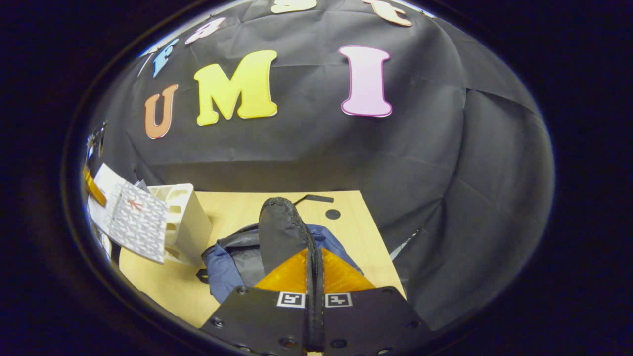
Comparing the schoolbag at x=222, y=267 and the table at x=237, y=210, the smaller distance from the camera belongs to the schoolbag.
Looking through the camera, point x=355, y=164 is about 23.6 in away.
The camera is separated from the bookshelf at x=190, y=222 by 14.6 in.
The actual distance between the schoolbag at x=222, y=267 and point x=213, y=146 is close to 20.4 in.
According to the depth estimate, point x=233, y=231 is 20.2 in from the camera.
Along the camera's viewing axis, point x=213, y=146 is 21.8 in out.
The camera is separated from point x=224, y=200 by 26.0 in.
